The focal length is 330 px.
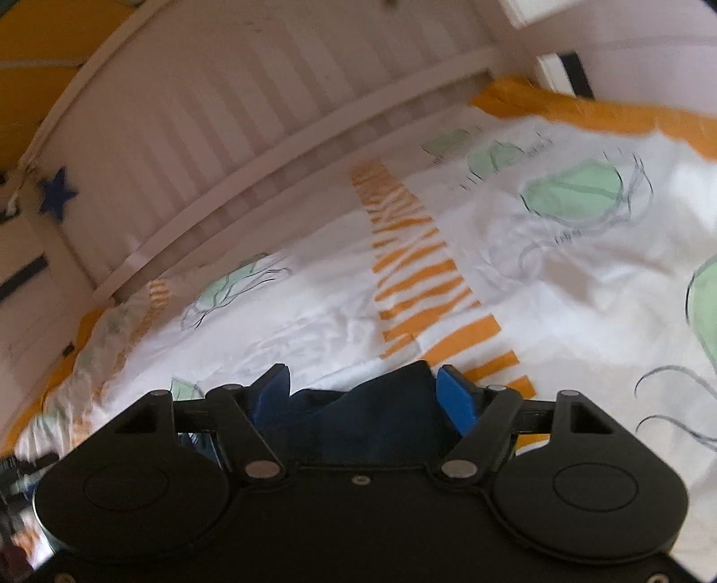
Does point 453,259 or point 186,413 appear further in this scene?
point 453,259

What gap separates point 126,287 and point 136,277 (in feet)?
0.272

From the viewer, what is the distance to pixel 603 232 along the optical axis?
254mm

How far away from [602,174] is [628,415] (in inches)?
11.71

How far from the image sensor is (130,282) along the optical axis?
1.141 m

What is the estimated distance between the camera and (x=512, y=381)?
0.656ft

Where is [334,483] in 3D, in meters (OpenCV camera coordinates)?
(-0.005, 0.034, 0.054)

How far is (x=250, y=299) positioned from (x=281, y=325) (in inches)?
4.75

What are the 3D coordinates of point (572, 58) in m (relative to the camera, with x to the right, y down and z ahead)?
(0.493, -0.557, 0.520)

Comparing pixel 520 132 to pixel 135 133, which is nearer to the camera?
pixel 520 132

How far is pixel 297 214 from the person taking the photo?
0.885 meters

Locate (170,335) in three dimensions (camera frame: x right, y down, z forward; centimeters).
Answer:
(-48.7, 10.3, 73.7)

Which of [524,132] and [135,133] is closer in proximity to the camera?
[524,132]

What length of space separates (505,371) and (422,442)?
7.5cm

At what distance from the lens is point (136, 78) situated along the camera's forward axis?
2.600 feet

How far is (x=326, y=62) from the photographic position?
842mm

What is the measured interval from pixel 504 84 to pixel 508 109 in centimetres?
12.3

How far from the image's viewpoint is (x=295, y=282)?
509 mm

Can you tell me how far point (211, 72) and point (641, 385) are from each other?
1.228 m

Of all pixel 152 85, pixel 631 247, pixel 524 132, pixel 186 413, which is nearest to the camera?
pixel 186 413

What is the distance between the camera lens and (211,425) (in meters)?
0.074

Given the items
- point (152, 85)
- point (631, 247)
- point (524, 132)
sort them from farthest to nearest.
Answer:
point (152, 85)
point (524, 132)
point (631, 247)

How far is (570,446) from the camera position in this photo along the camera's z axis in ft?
0.184
